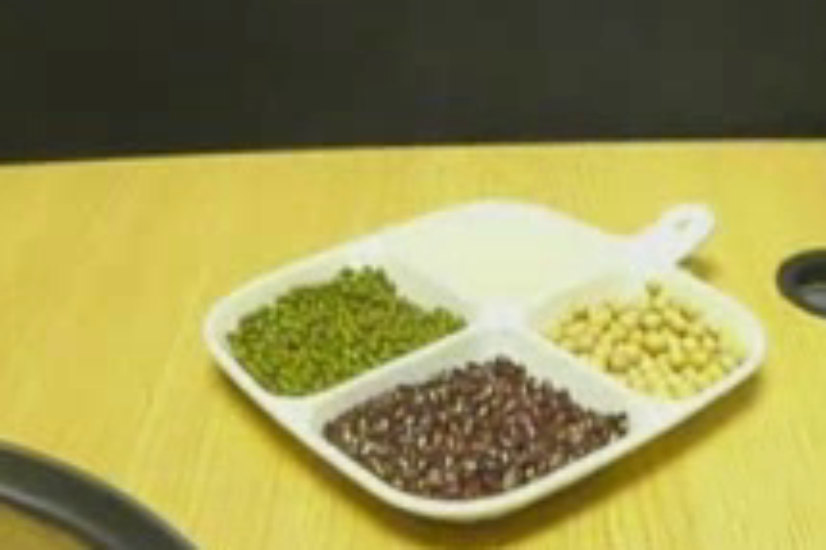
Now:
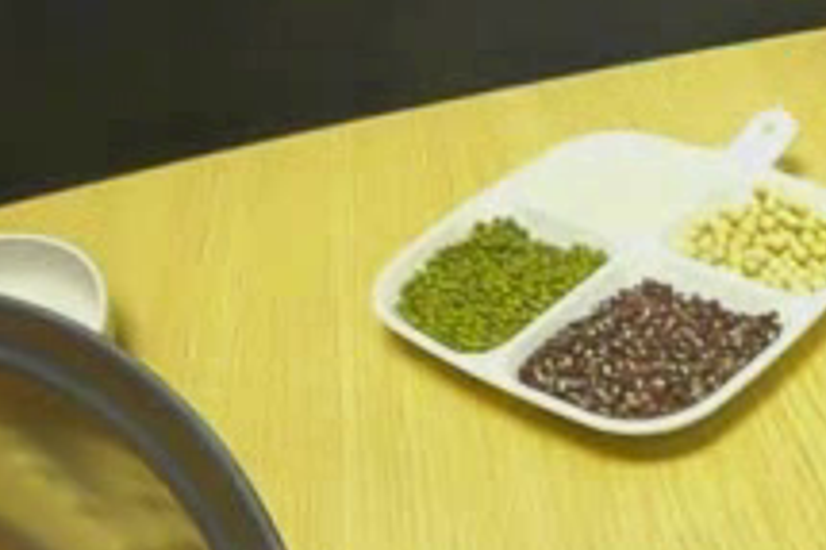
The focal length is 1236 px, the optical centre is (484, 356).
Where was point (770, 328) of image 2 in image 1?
[614, 430]
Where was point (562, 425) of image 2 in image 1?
[354, 491]
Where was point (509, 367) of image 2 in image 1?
[316, 419]
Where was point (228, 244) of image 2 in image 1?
[93, 248]
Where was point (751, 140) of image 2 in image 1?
[660, 233]
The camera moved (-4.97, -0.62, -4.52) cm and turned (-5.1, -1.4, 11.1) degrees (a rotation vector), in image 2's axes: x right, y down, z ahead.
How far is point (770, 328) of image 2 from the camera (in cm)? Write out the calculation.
Same point in image 1: (614, 430)
Lens distortion: too large to triangulate
Depth by eye ≈ 41.4 cm
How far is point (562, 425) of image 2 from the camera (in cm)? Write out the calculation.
Same point in image 1: (354, 491)
Lens distortion: too large to triangulate
Depth by eye ≈ 41.7 cm
